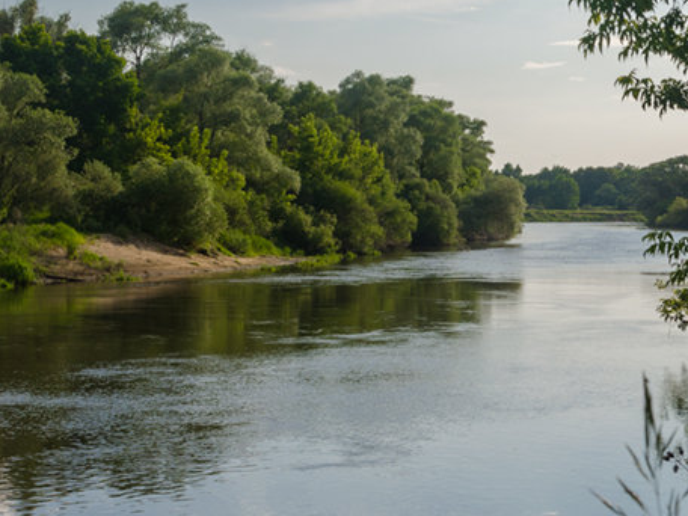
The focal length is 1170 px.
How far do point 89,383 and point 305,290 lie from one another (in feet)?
58.7

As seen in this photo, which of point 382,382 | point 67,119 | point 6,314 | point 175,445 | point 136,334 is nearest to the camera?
point 175,445

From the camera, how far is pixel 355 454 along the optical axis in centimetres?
1111

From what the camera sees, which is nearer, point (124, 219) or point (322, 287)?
point (322, 287)

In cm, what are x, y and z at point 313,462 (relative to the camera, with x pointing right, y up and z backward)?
(-27, -187, -1079)

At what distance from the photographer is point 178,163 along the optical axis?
44.0 metres

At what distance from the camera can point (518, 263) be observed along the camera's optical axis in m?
49.1

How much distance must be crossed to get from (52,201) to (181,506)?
3409 centimetres

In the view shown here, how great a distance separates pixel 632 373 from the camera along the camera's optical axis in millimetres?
15846

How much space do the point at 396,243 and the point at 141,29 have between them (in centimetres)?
1836

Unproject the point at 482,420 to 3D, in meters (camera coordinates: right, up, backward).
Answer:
(1.52, -1.77, -12.72)

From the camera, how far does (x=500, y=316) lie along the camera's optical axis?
81.7 ft

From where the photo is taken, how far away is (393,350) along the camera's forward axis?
19.1m

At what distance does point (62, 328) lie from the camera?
23.2 meters

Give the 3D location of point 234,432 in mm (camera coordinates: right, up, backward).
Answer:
(-1117, -1809, -12358)

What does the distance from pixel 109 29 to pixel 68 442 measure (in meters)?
56.9

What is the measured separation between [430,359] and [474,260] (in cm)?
3507

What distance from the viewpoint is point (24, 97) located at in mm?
44472

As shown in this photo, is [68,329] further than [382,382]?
Yes

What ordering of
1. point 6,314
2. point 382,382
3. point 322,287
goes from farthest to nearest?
1. point 322,287
2. point 6,314
3. point 382,382

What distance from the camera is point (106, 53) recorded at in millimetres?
56419

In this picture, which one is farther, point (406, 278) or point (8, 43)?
point (8, 43)

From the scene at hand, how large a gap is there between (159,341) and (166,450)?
961 centimetres
